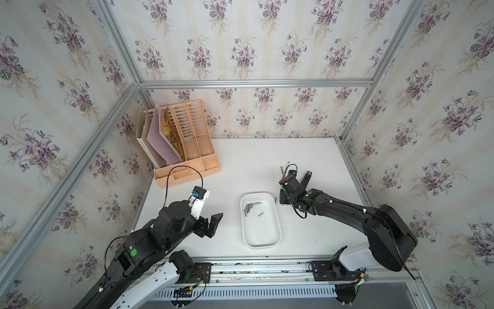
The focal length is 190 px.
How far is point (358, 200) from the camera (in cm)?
95.9
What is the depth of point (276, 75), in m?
0.975
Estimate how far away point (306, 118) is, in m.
1.173
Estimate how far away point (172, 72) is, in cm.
94.6
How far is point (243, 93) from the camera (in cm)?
104.5
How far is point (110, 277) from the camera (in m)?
0.411
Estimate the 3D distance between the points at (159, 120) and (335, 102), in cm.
95.3
